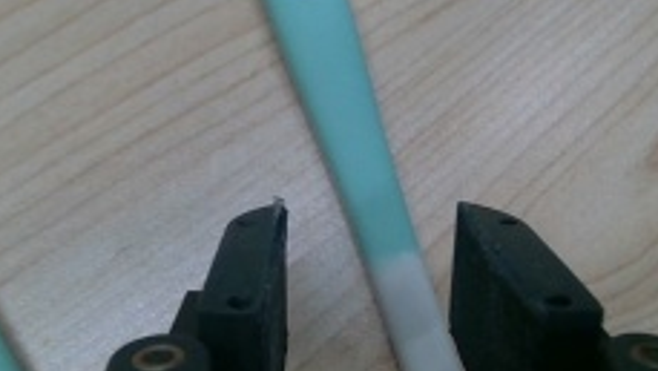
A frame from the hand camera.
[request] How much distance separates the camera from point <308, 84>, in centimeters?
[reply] about 13.3 centimeters
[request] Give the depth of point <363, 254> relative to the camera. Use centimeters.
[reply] about 12.5 centimeters
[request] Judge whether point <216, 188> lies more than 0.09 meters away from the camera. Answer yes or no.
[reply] yes
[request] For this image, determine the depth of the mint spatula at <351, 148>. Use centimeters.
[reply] about 12.9 centimeters
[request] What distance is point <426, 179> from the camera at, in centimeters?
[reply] about 13.3 centimeters
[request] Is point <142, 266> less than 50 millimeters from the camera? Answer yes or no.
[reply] no
